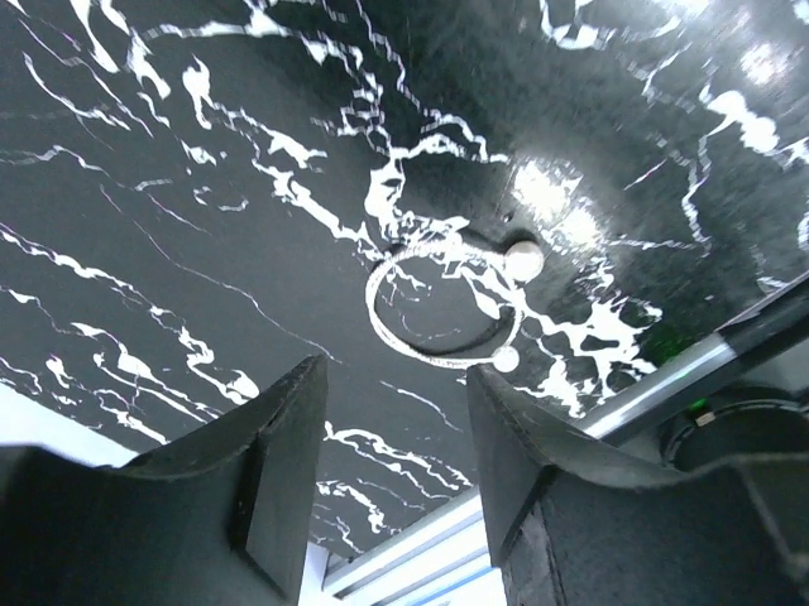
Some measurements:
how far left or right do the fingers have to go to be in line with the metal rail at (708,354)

right by 139 millimeters

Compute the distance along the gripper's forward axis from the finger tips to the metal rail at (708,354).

47 millimeters

